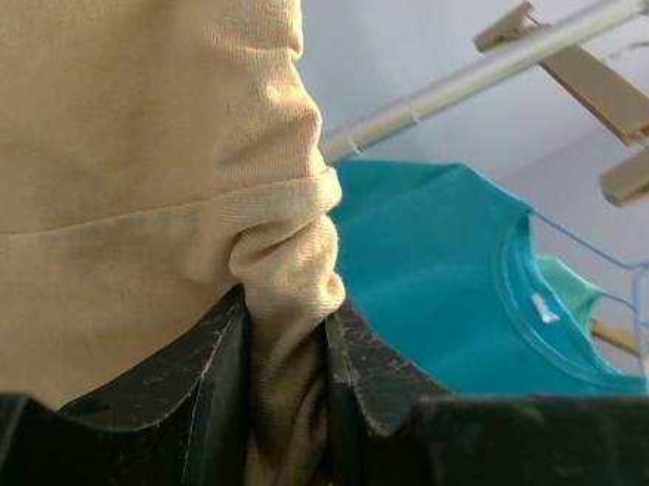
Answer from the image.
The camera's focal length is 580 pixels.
If you stretched a string from the spot at pixel (219, 80) straight to the spot at pixel (306, 74), how long would it be? Don't use digits.
Answer: sixty centimetres
Tell me the distance from the viewpoint to the spot at pixel (544, 3). Don't use digits.
Answer: seventy-two centimetres
Camera distance of the spot at pixel (39, 148)? Don't use digits.
Answer: fourteen centimetres
Please determine how far apart the spot at pixel (142, 163) and the spot at pixel (39, 148) are. Don't use digits.
Answer: three centimetres
Which of the spot at pixel (142, 163) and the spot at pixel (376, 59) is the camera farther from?
Answer: the spot at pixel (376, 59)
The spot at pixel (606, 175) nearer to the lens than the spot at pixel (219, 80)?
Answer: no
Could you estimate how far the spot at pixel (306, 74) is from the camera? Don't use digits.
Answer: seventy centimetres
